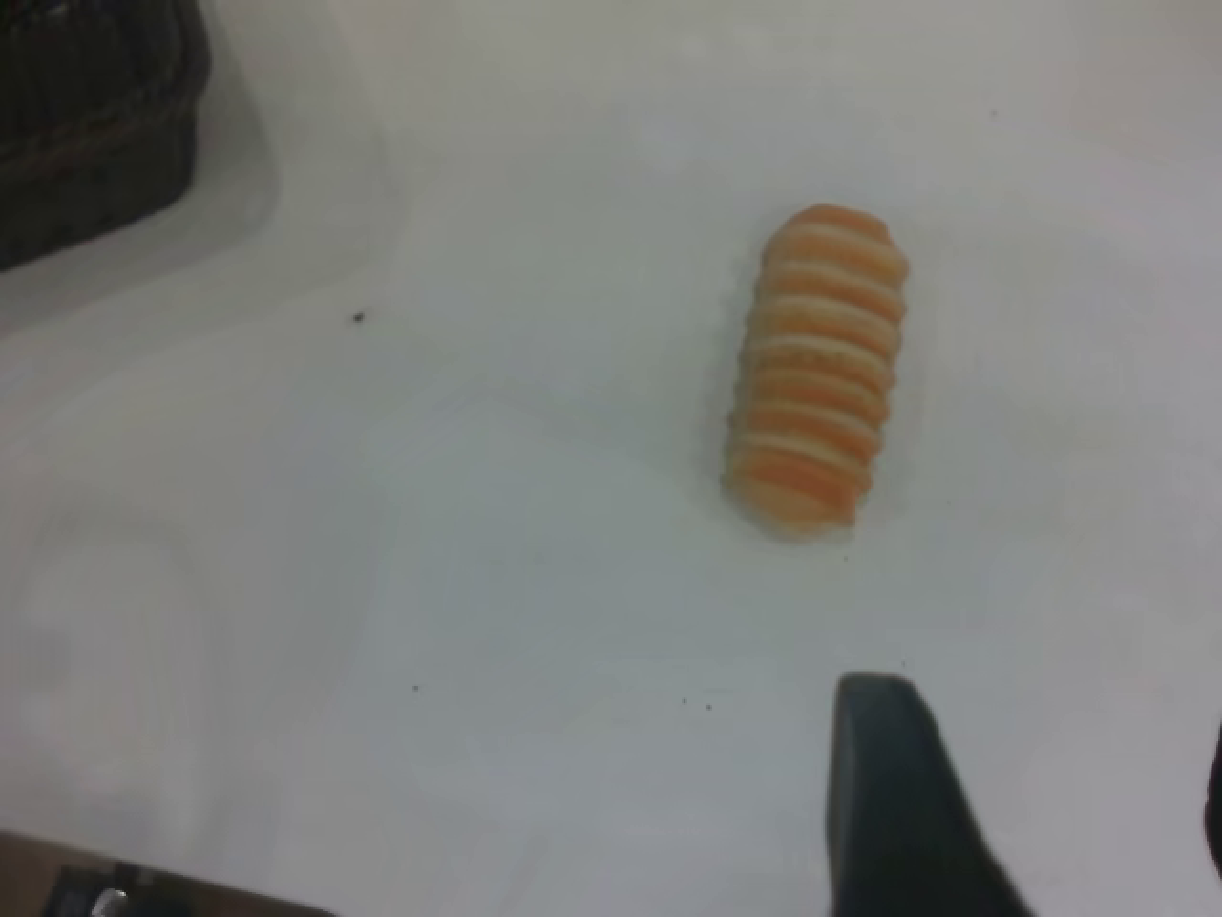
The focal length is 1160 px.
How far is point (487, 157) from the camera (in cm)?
57.3
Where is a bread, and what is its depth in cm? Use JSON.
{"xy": [820, 369], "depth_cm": 48.4}
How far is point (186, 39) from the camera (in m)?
0.493
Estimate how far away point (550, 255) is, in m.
0.551
